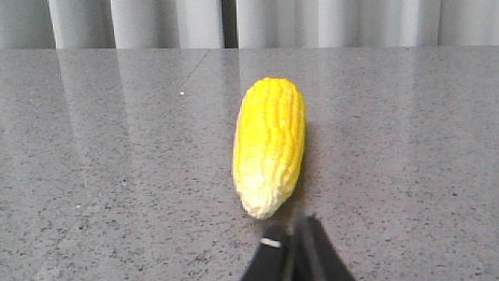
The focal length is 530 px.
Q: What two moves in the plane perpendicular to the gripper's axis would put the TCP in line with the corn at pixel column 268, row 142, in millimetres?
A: 16 millimetres left and 61 millimetres down.
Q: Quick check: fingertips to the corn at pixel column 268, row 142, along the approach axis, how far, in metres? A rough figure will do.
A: Approx. 0.21 metres.
